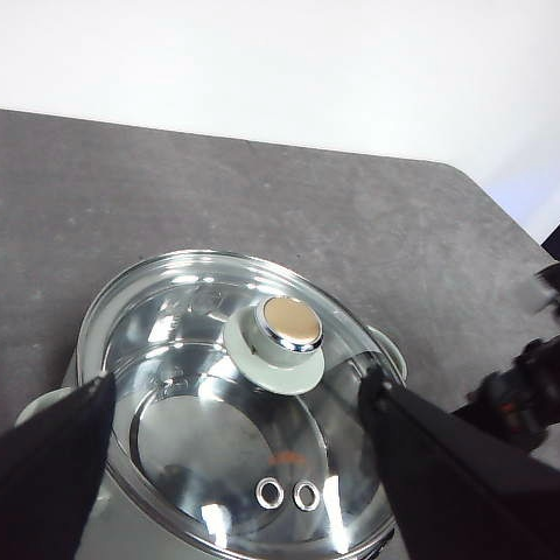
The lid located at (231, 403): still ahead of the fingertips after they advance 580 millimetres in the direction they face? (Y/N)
N
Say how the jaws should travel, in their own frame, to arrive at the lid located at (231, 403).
left by 7 millimetres, down by 188 millimetres, forward by 278 millimetres
